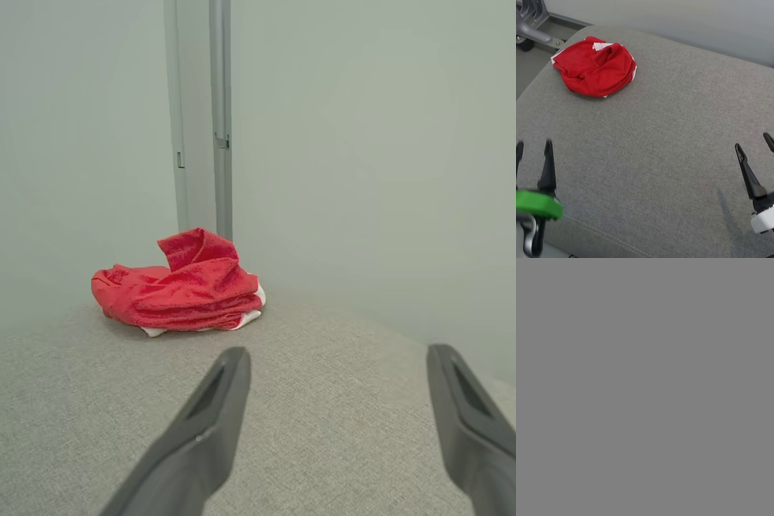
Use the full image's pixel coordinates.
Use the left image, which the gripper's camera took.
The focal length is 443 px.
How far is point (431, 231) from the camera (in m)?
0.679
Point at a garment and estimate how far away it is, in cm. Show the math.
Position in the image: (179, 288)
Edge pixels: (123, 323), (239, 264)
Apparent span = sqrt((239 - 123)**2 + (323 - 264)**2) = 130 px
True span ~ 12.3 cm
Depth = focal length * true span / apparent span = 443 * 12.3 / 130 = 41.9 cm
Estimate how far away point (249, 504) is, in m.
0.254
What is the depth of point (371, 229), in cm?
75.7
